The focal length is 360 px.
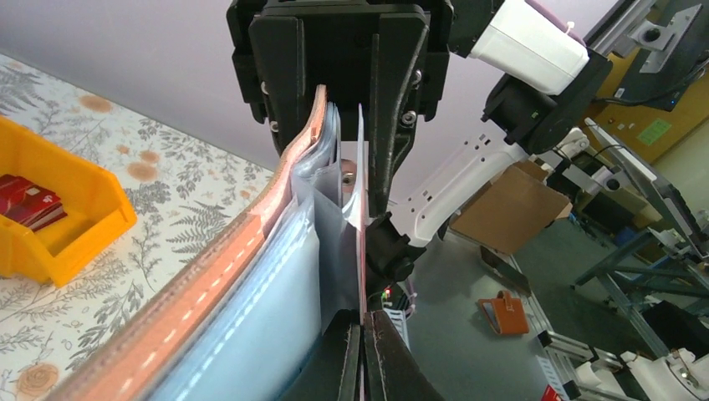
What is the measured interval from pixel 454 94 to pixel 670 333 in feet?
9.988

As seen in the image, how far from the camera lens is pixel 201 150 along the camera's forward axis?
0.670 meters

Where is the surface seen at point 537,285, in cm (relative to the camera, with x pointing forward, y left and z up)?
(277.2, -139.7, -66.2)

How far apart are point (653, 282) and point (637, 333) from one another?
0.468m

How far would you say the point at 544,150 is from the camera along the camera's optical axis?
43.9 cm

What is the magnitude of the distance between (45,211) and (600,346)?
3.202m

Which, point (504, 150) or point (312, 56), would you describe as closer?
point (312, 56)

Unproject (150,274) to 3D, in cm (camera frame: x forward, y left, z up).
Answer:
(44.3, 25.3, -9.2)

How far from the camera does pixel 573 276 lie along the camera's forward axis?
330.0cm

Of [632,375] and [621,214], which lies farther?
[621,214]

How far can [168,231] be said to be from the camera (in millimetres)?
501

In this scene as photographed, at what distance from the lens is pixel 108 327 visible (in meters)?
0.376

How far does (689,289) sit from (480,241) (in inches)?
118.43

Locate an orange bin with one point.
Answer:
[88, 227]

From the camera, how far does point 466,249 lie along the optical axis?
36.90 inches

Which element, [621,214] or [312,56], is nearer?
[312,56]

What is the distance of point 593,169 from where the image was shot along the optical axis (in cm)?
85.0

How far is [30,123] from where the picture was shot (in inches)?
20.14
